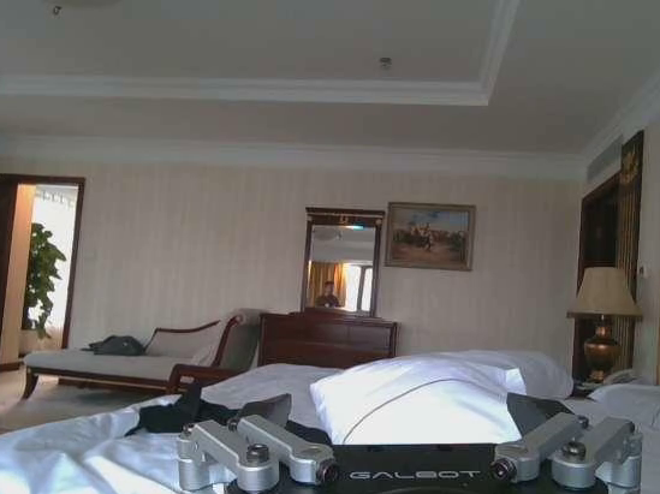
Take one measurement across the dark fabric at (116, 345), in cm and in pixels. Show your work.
Physical size: about 44.6 cm
Edges: (89, 345), (142, 345)
Size in the image = 142 - 89 = 53 px
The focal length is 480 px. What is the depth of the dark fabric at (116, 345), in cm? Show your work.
Depth = focal length * physical size / size in the image = 480 * 44.6 / 53 = 403.9 cm
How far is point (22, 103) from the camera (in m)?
3.76
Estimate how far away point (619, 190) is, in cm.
318.8
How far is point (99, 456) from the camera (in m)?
0.86
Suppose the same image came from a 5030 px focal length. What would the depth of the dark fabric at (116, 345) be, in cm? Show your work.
Depth = focal length * physical size / size in the image = 5030 * 44.6 / 53 = 4232.8 cm
